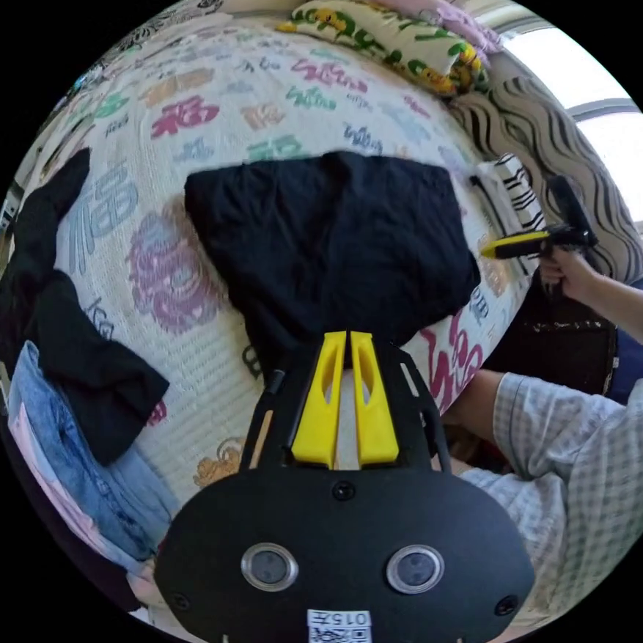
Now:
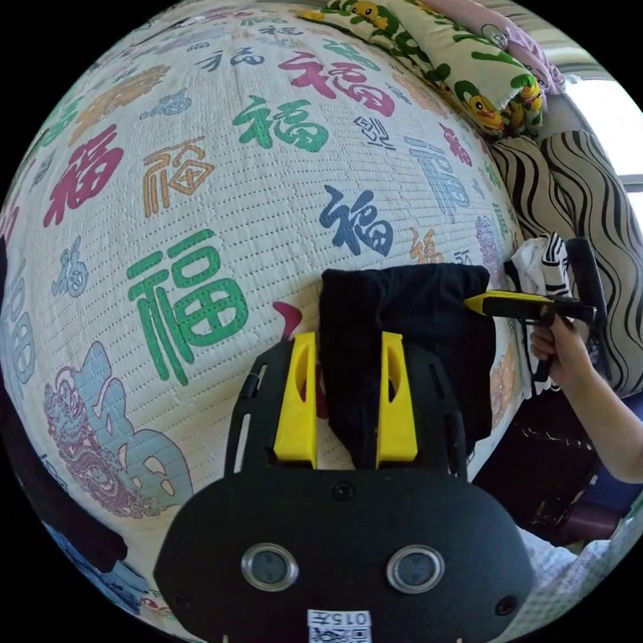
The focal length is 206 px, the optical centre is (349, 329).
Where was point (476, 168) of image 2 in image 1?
[436, 120]
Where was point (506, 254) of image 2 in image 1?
[470, 172]
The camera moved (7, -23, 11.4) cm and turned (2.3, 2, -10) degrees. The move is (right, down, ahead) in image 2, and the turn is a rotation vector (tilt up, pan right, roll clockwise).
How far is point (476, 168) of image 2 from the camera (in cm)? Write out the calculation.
Same point in image 1: (436, 120)
Lens distortion: too large to triangulate
Depth ≈ 38.3 cm
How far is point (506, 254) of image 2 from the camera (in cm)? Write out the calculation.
Same point in image 1: (470, 172)
Lens distortion: too large to triangulate
Depth ≈ 42.2 cm
